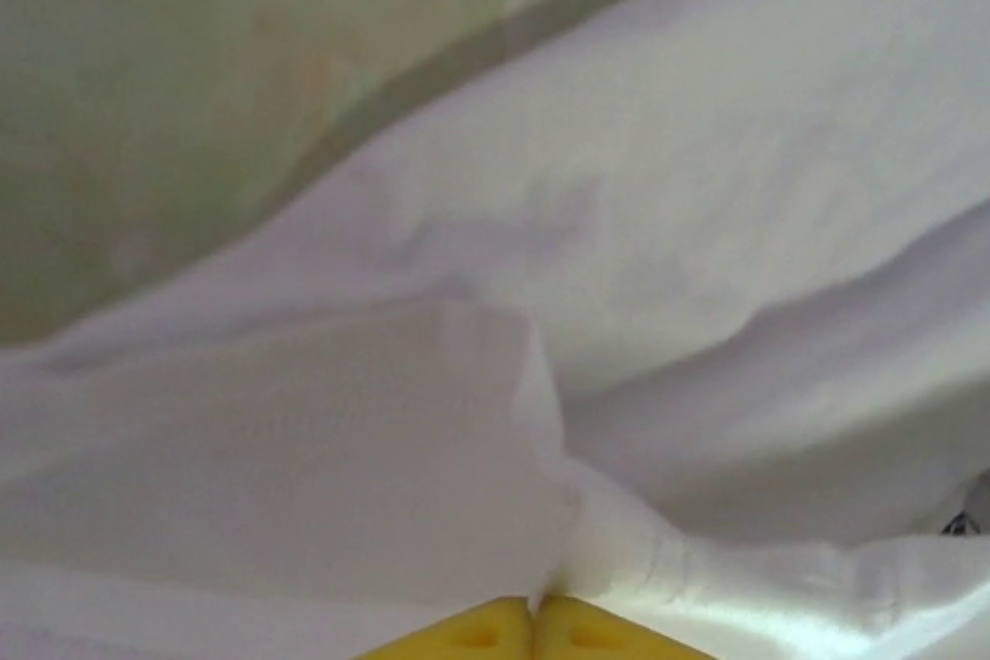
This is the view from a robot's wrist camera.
remaining TCP advance to the white cloth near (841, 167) (centimetres) ... 10.2
fingertip-to-white cloth lateral offset (centimetres) ... right 6.8
